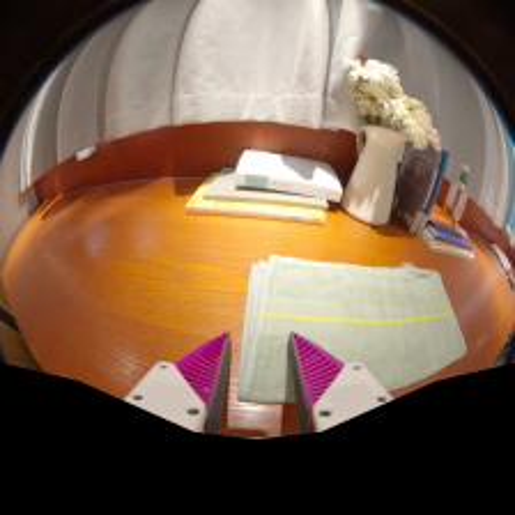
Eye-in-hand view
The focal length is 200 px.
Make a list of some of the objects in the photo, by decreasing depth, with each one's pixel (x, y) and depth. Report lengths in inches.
- white book: [224, 187], 16.4 in
- white book: [309, 178], 15.5 in
- yellow book: [196, 203], 15.3 in
- dark blue book: [419, 214], 14.3 in
- white pitcher vase: [371, 185], 14.1 in
- light green towel: [398, 323], 8.3 in

